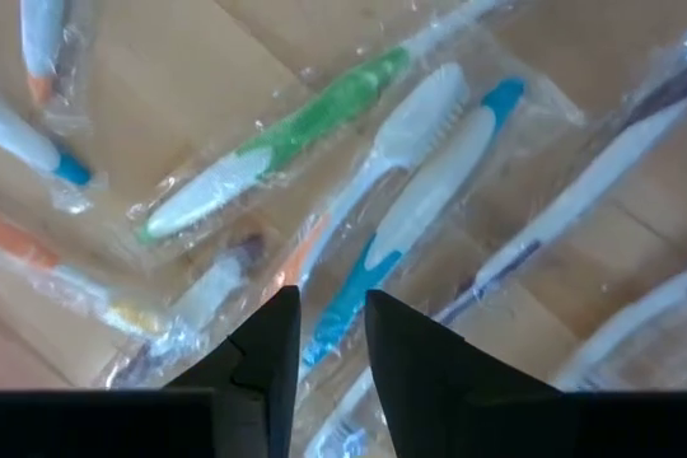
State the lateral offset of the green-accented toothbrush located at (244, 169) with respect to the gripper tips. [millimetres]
27 millimetres to the left

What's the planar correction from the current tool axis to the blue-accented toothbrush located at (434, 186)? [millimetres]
34 millimetres to the right, 25 millimetres up

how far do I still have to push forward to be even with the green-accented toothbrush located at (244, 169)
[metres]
roughly 0.044 metres

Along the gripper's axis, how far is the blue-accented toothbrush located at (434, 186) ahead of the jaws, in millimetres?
roughly 30 millimetres

